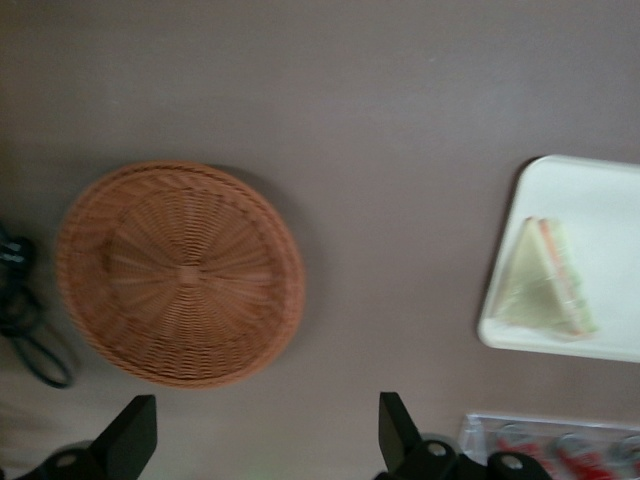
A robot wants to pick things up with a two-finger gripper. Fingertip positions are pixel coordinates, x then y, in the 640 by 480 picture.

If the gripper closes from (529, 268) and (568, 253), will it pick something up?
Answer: No

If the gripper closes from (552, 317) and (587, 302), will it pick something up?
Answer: Yes

